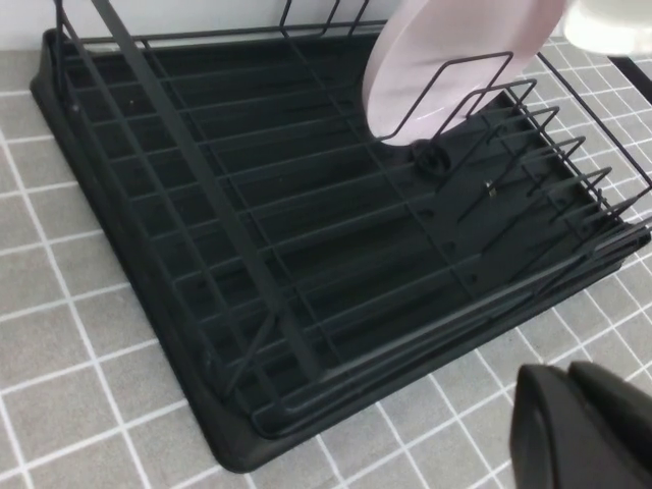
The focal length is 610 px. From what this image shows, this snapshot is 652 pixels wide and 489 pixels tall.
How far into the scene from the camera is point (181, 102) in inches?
17.38

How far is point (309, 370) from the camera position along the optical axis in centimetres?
23.3

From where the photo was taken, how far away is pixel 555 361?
45.3cm

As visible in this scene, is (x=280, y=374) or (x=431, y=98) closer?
(x=280, y=374)

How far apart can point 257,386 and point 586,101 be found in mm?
532

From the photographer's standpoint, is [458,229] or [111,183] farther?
[458,229]

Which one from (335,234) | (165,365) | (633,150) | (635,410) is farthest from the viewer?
(633,150)

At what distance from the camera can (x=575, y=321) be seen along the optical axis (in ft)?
1.594

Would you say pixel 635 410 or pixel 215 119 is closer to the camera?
pixel 635 410

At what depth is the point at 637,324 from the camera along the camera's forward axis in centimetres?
51.1

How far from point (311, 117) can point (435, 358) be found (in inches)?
8.36

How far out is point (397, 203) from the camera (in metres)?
0.463

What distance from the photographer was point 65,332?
1.092 feet

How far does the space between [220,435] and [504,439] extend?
0.189m

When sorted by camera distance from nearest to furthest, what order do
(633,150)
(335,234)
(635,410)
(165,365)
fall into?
(635,410)
(165,365)
(335,234)
(633,150)

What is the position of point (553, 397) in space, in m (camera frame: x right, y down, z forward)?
(0.036, 0.022, 0.095)

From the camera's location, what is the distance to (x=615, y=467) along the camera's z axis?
0.076 meters

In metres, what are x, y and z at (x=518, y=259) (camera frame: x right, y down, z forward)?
(0.151, 0.005, 0.477)

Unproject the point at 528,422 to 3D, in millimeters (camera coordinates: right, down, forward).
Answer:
(34, 28, 103)

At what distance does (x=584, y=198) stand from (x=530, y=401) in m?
0.497

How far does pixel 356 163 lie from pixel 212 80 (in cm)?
12.5

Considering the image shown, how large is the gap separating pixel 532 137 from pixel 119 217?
39.2 centimetres

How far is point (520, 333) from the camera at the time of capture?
45.5 centimetres
